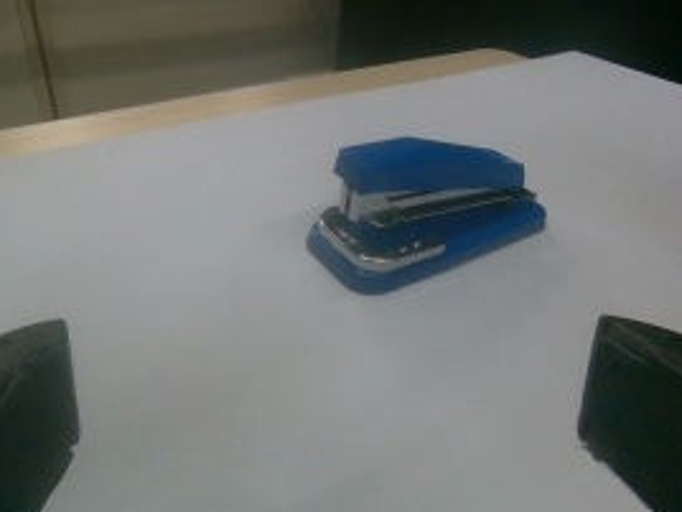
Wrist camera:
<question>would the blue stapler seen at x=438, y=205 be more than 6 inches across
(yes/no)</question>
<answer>no</answer>
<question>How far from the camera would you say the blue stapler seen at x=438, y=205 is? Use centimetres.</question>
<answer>27.8 centimetres</answer>
